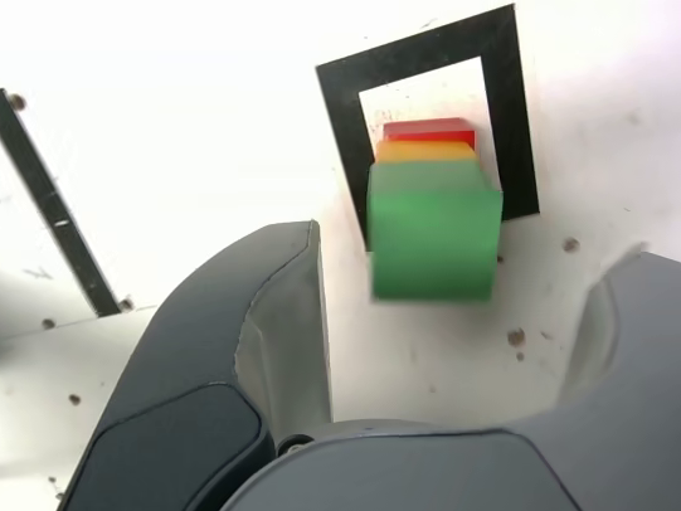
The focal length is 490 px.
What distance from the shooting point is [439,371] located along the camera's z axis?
0.320 metres

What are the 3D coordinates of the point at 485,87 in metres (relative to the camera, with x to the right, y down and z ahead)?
(0.072, -0.083, 0.250)

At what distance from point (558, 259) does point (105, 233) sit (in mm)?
270

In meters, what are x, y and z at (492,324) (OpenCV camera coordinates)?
(0.093, 0.042, 0.304)

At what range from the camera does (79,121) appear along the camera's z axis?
0.271 m

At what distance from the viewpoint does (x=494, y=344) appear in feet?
1.015

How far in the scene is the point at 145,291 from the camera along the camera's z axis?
31.3 centimetres

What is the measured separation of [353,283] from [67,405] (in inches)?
9.67

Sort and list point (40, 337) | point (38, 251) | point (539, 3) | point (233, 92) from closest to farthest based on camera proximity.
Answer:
point (539, 3)
point (233, 92)
point (38, 251)
point (40, 337)

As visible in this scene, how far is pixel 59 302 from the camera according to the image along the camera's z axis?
32.2 centimetres

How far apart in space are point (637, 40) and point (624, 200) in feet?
0.256

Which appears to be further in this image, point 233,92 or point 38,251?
point 38,251

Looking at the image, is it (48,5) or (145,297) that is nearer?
(48,5)

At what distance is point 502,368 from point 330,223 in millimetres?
145

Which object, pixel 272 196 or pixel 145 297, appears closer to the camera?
pixel 272 196

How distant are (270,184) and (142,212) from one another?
0.266 ft

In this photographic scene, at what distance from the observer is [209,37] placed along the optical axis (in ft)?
0.816

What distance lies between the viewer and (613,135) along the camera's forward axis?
0.255 m

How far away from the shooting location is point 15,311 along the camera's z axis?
32.8 cm

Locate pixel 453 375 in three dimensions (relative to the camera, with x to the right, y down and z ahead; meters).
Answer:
(0.073, 0.078, 0.321)

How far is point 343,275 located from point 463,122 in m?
0.110

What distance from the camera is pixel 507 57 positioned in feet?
0.799

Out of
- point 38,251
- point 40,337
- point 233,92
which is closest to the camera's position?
point 233,92
